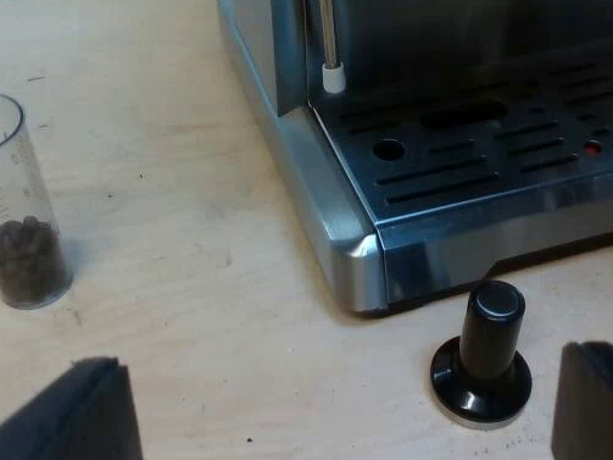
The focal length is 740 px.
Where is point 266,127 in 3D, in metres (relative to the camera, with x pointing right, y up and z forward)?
(-0.026, 0.067, 0.484)

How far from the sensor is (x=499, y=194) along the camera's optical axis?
0.391m

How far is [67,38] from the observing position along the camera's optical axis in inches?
24.26

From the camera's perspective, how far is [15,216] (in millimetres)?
369

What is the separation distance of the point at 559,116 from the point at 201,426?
27.1 centimetres

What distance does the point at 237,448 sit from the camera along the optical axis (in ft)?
1.161

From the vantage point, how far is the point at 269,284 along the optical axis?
42.5 cm

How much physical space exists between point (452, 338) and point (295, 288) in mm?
93

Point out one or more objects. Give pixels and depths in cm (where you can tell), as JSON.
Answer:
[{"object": "espresso machine", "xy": [325, 221], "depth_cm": 38.7}, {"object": "measuring glass", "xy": [0, 190]}]

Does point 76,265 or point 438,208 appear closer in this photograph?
point 438,208

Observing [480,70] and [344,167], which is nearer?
[344,167]

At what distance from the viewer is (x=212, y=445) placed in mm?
355

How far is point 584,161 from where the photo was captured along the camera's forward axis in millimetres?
409

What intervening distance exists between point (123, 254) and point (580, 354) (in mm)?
369

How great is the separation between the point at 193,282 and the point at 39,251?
8.4cm

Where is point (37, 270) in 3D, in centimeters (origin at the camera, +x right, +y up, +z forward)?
(-14.4, -2.2, 40.0)

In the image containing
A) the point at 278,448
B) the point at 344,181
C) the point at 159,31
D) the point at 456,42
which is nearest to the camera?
the point at 278,448

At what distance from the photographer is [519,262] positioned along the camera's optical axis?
43.2 centimetres
